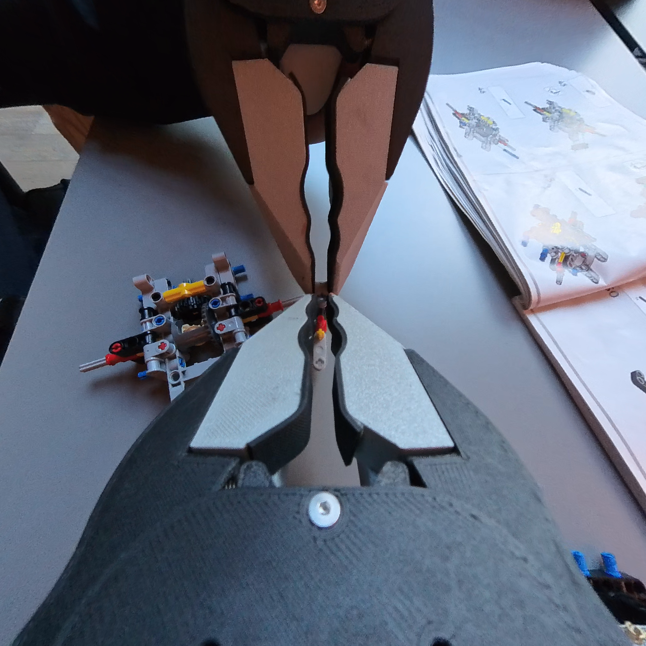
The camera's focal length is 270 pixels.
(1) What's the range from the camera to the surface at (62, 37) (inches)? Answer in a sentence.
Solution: The camera is 7.8 inches from the surface at (62, 37).
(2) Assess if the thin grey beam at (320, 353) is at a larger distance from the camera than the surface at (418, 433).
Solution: yep
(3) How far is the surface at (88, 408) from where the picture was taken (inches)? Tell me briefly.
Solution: 6.2 inches from the camera.
